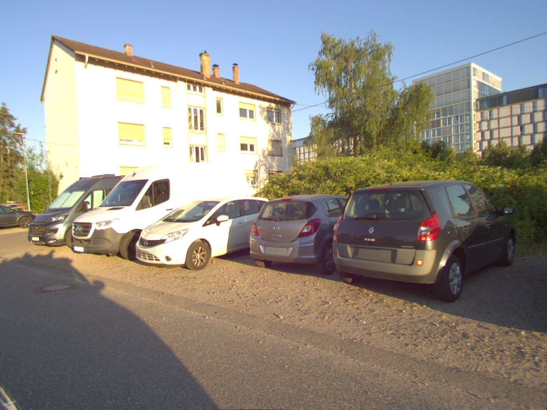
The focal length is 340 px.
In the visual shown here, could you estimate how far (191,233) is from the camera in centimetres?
710

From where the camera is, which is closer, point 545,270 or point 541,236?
point 545,270

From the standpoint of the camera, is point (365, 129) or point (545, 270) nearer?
point (545, 270)

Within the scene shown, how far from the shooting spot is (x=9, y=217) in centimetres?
1892

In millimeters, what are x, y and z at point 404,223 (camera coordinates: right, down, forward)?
(1724, 242, 4634)

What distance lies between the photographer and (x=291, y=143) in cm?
3207

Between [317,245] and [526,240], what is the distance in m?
5.46

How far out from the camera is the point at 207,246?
7416 millimetres

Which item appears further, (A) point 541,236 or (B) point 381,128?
(B) point 381,128

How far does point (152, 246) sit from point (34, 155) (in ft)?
68.0

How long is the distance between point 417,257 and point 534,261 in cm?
399

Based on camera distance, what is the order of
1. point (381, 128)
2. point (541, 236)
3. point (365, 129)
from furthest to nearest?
point (381, 128) > point (365, 129) > point (541, 236)

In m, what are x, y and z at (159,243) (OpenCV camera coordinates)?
(-2.40, 0.78, 7.01)

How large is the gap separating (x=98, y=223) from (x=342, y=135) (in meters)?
17.9

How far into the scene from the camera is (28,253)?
1077 centimetres

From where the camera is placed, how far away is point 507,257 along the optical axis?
6425 millimetres

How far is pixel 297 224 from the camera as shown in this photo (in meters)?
6.25

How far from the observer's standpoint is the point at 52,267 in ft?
27.7

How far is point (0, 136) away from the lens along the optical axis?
55.9 m

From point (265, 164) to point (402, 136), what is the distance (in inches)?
506

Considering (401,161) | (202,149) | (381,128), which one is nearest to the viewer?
(401,161)

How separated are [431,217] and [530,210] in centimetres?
535

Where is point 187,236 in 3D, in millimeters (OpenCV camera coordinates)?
(-1800, 633, 6996)
